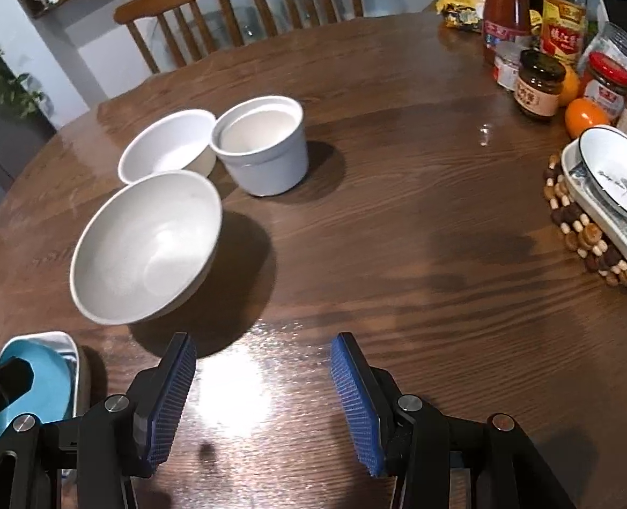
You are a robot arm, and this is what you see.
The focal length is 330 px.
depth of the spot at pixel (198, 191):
10.0in
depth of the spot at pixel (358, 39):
18.1in
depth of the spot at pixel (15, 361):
3.8in
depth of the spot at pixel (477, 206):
10.1in
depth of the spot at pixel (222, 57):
20.1in
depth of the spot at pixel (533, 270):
8.6in
